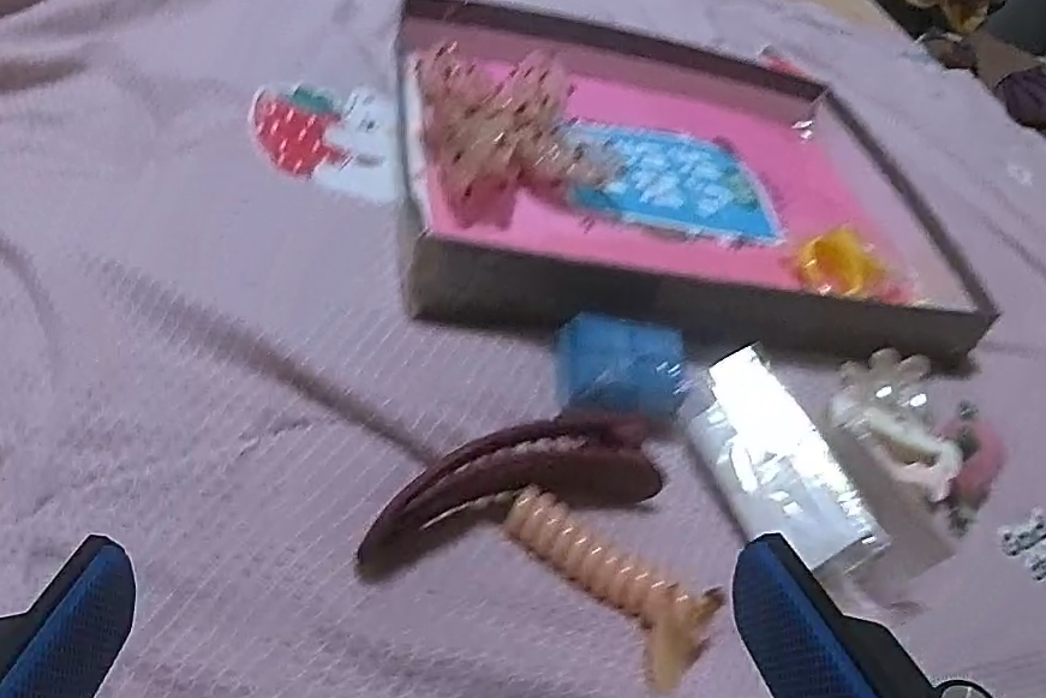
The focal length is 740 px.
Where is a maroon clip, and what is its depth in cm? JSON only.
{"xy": [514, 475], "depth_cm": 21.7}
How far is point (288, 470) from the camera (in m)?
0.218
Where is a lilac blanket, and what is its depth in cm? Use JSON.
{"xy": [93, 250], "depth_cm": 26.0}
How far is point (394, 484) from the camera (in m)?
0.224
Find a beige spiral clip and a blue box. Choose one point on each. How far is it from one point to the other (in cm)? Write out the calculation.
Beige spiral clip: pixel (610, 572), depth: about 20.8 cm
Blue box: pixel (619, 367), depth: about 24.4 cm
Difference in the image plane: about 6.1 cm
Depth difference = 24.4 - 20.8 = 3.6 cm
Distance = sqrt(difference in the image plane^2 + depth difference^2) = sqrt(6.1^2 + 3.6^2) = 7.1 cm
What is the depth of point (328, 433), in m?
0.229
